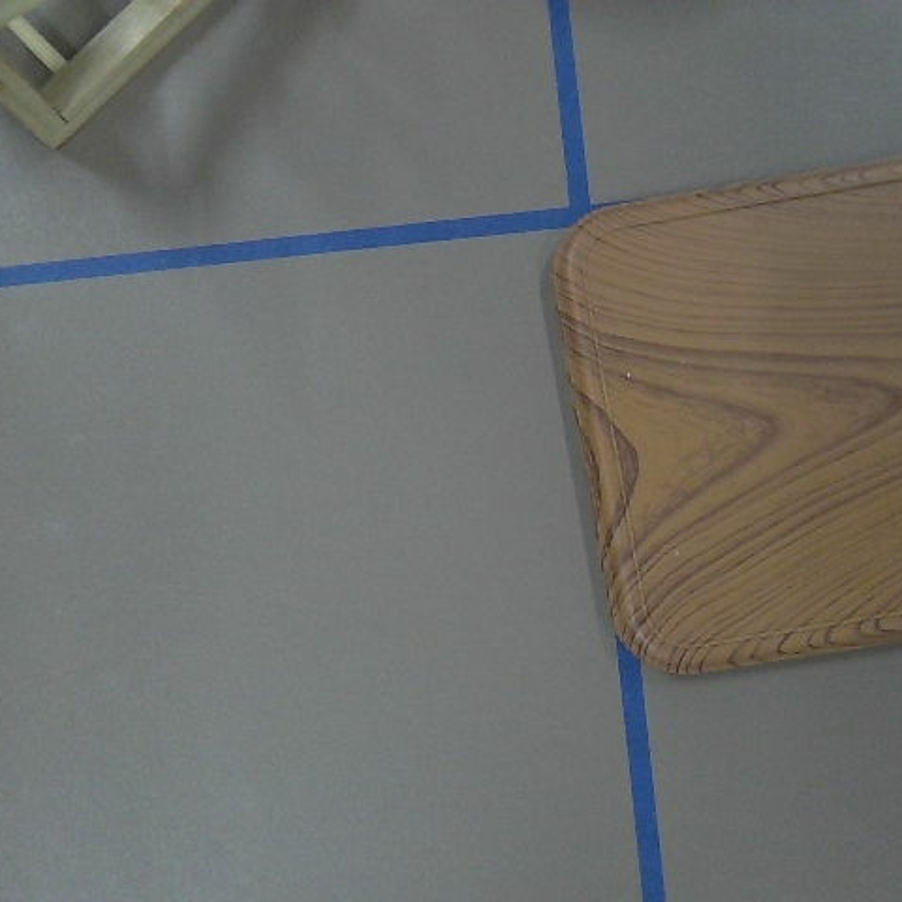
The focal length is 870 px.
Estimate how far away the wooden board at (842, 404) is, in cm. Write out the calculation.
Physical span: about 21.4 cm
Edges: (806, 177), (881, 642)
Span in the image = sqrt((881 - 806)^2 + (642 - 177)^2) = 471 px
Distance = focal length * physical span / span in the image = 870 * 21.4 / 471 = 39.5 cm
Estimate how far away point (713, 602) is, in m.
0.389
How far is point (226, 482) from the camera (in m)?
0.418
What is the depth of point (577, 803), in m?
0.395
